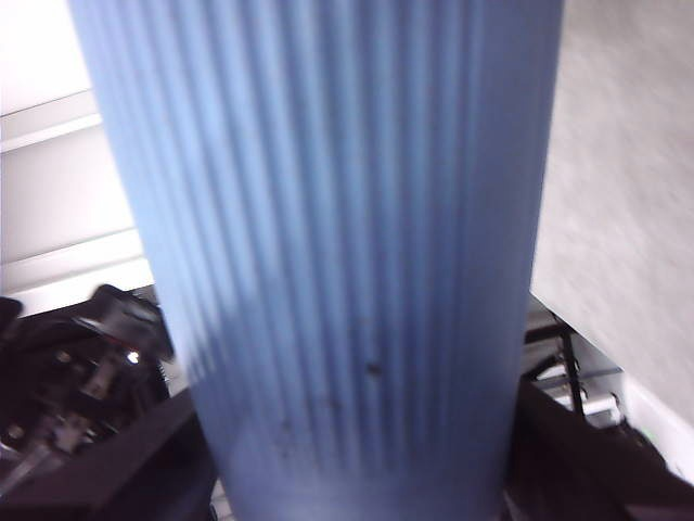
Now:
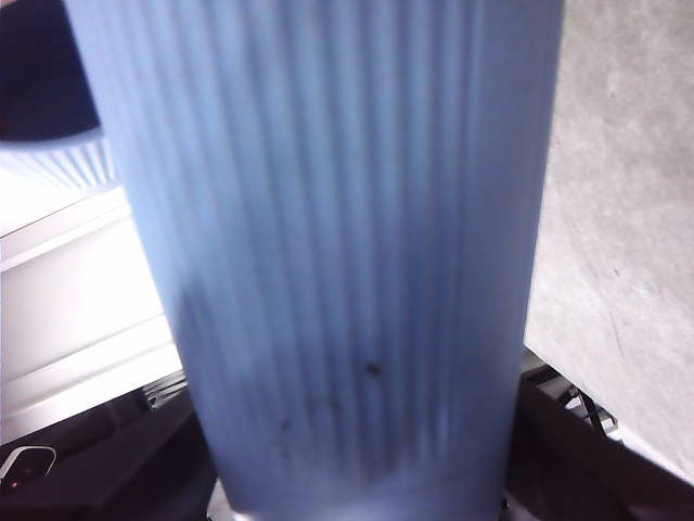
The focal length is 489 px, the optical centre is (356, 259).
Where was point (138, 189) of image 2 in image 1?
moved
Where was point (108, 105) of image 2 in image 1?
moved
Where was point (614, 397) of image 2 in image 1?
[628, 348]
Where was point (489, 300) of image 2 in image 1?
moved
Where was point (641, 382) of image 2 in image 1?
[669, 330]
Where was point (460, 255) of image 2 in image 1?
moved
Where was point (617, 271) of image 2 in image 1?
[677, 199]
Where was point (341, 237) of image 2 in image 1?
moved
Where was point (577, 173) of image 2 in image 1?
[658, 76]
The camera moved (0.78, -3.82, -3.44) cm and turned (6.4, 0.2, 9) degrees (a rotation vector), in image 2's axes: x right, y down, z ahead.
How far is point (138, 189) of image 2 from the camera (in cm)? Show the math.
Same point in image 1: it moved, so can't triangulate
Depth ≈ 6.7 cm
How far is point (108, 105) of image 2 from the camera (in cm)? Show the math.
Same point in image 1: it moved, so can't triangulate
Depth ≈ 6.3 cm
